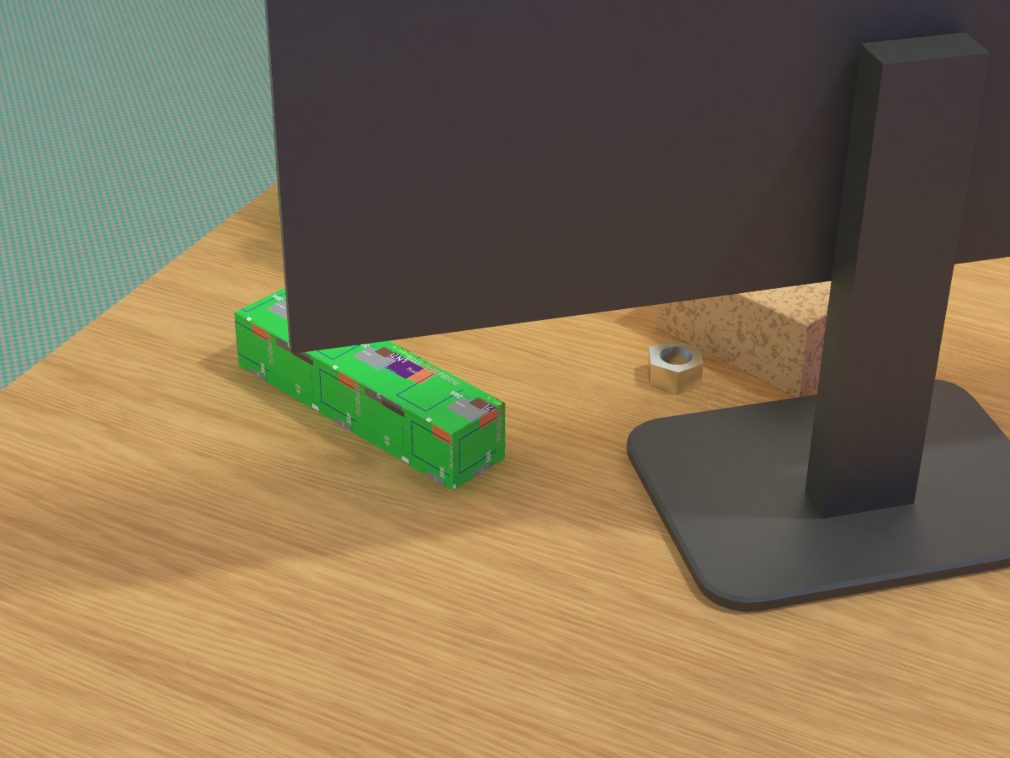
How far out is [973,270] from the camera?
4.064 feet

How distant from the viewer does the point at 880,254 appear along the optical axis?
90.5cm

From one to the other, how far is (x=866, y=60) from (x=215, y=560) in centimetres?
42.9

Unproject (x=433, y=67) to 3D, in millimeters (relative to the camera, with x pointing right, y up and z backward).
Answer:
(-32, 140, -815)

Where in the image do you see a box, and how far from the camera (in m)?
(380, 396), 1.040 m

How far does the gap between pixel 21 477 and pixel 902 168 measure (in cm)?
52.2

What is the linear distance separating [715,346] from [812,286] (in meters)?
0.072

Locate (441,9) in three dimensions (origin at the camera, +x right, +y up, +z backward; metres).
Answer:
(-0.028, 0.164, -0.800)

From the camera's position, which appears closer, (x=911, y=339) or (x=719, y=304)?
(x=911, y=339)

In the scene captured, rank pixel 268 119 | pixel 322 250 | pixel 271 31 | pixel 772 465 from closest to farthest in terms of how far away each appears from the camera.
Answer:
pixel 271 31 < pixel 322 250 < pixel 772 465 < pixel 268 119

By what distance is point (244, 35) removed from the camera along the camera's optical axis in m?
3.704

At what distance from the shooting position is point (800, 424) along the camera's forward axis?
106.9cm

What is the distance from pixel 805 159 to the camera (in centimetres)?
89.4

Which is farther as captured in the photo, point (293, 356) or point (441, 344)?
point (441, 344)

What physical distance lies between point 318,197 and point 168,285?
40.6cm

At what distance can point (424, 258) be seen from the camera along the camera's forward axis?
86.8 centimetres

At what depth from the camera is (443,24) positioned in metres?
0.804

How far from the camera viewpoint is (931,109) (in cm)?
86.4
